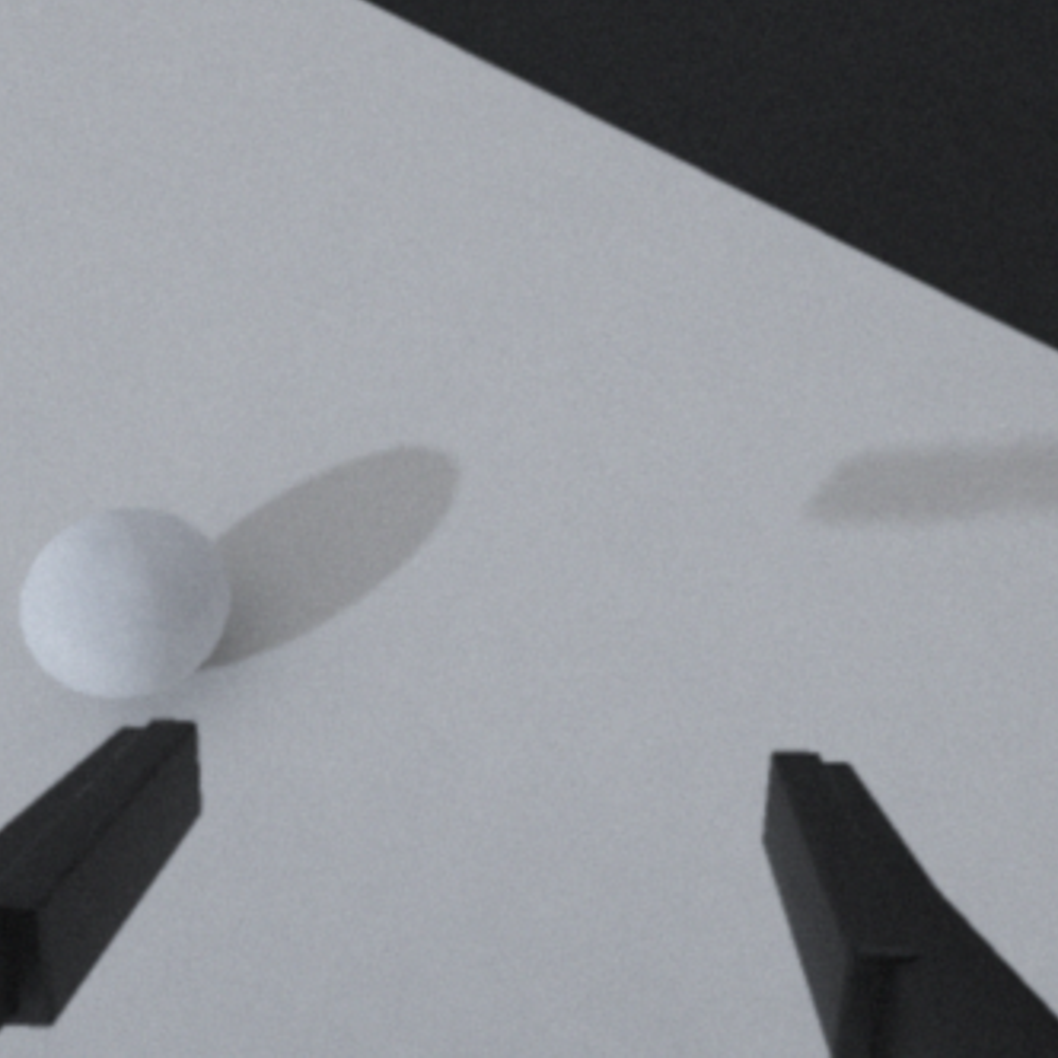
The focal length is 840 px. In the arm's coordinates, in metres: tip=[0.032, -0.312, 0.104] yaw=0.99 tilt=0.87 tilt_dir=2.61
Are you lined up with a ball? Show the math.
Ball: pixel (125, 603)
Spot straight below the gripper: (524, 900)
Gap right in the image ≈ -0.083 m
Gap up in the image ≈ 0.045 m
Image right, in the arm's axes = (cos(yaw), sin(yaw)) = (cos(0.99), sin(0.99)) = (0.549, 0.836)
Image up, in the arm's axes = (-sin(yaw), cos(yaw)) = (-0.836, 0.549)
Move = gap right × image right + gap up × image up = -0.083 × (0.549, 0.836) + 0.045 × (-0.836, 0.549) = (-0.083, -0.045) m
Goal = tip + move = (0.032, -0.312) + (-0.083, -0.045) = (-0.051, -0.357) m
Length of the move = √((-0.083)² + (-0.045)²) = 0.094 m
Lined up (within 0.02 m)? 0.094 ≥ 0.02, so no
